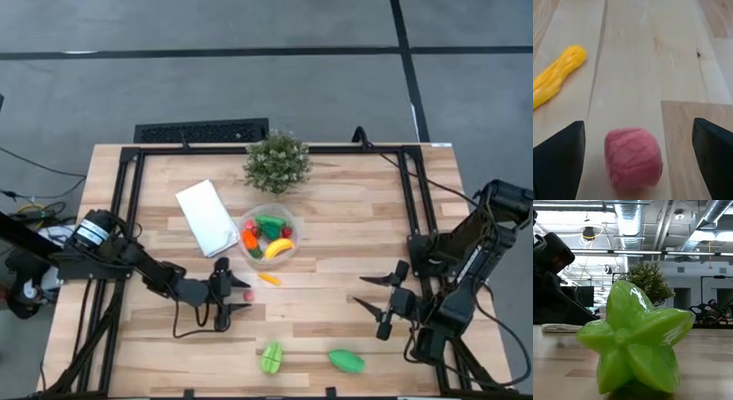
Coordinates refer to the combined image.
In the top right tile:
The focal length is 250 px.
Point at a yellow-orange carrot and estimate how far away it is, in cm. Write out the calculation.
Pixel: (549, 78)
Edge pixels: (540, 73), (559, 92)
Apparent span = √((559 - 540)² + (92 - 73)²) = 27 px
True span ≈ 1.7 cm
Distance from the camera = focal length · true span / apparent span = 250 · 1.7 / 27 = 15.7 cm
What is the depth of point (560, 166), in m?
0.074
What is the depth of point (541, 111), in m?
0.148
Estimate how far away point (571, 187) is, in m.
0.085
